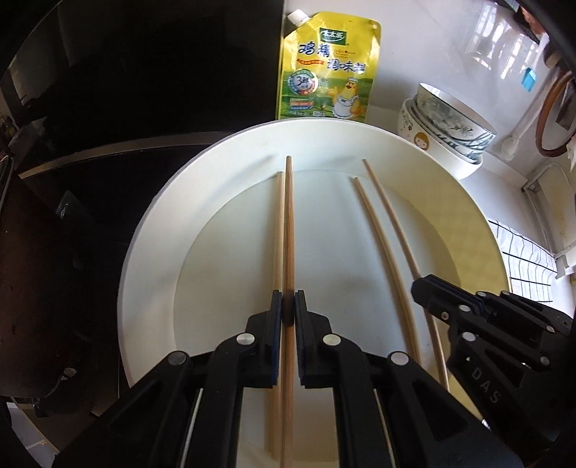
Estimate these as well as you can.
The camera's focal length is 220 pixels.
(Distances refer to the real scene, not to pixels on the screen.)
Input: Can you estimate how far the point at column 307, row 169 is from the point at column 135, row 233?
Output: 6.3 in
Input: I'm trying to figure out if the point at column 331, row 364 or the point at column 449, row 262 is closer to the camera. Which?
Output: the point at column 331, row 364
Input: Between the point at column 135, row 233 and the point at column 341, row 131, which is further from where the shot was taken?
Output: the point at column 341, row 131
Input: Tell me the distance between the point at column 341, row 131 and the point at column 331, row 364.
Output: 6.9 in
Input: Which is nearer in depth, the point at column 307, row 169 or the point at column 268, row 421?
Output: the point at column 268, row 421
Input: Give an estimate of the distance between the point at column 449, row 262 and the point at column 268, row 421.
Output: 8.5 in
